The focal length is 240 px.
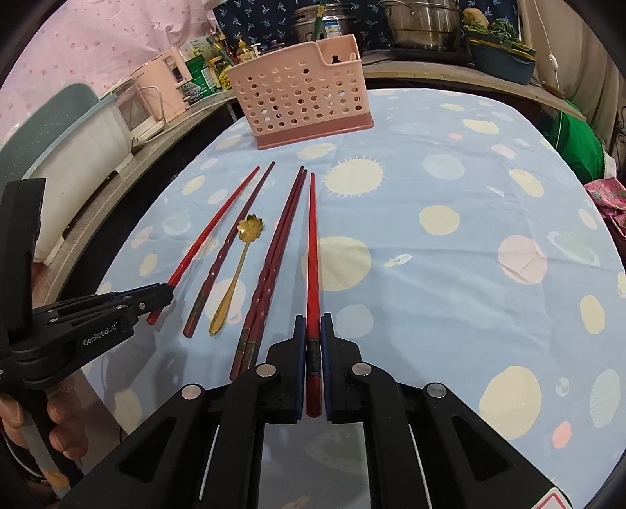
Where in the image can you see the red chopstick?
[313, 251]

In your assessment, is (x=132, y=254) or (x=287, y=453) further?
(x=132, y=254)

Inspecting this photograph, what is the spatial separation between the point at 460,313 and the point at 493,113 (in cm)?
40.8

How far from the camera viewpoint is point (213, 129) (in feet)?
1.934

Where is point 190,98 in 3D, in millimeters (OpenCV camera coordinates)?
(-459, -610, 654)

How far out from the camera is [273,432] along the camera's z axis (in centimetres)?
11.9

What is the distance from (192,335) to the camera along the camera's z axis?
17.4 cm

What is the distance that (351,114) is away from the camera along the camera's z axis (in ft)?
0.954

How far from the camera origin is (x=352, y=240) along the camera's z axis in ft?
0.619

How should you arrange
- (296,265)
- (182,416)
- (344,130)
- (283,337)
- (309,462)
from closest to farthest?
1. (182,416)
2. (309,462)
3. (283,337)
4. (296,265)
5. (344,130)

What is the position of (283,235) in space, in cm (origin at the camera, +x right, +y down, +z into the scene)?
(-2.7, -2.4, 20.9)

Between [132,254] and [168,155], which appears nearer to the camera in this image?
[132,254]

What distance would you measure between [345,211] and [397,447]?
0.190 m

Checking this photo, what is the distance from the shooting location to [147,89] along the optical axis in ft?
1.484

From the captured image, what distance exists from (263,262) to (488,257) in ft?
0.590

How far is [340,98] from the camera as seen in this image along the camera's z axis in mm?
272

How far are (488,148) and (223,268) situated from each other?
13.07 inches

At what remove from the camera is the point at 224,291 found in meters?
0.194
